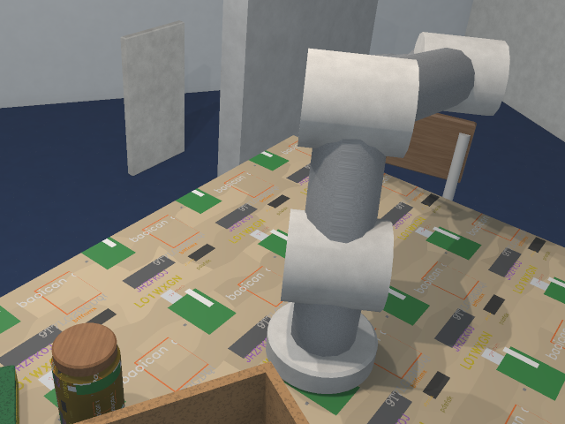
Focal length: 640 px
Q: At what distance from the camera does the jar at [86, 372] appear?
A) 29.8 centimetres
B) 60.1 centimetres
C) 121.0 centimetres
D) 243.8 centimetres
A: B)
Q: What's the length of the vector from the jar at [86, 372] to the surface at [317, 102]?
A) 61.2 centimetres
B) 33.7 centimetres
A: B)
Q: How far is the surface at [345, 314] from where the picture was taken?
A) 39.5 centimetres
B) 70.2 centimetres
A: B)
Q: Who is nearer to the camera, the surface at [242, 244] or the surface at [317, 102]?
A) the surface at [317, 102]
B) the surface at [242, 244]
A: A)
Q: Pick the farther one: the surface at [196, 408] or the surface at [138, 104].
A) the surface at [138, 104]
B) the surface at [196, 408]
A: A)
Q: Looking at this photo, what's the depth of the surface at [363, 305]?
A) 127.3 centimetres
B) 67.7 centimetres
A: B)
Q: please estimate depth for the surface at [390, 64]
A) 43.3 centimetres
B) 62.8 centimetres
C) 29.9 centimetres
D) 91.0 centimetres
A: B)
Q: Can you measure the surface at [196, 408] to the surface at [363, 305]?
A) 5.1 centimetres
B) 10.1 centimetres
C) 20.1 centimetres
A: C)
